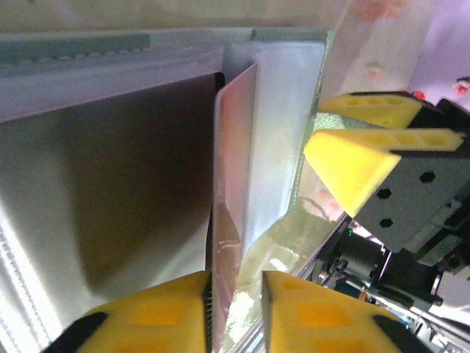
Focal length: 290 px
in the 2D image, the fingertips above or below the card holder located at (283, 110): Below.
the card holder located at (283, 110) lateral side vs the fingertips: Right.
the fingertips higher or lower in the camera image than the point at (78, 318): Higher.
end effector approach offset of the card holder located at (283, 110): 57 millimeters.
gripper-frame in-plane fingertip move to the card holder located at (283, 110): 19 millimeters right and 35 millimeters up.
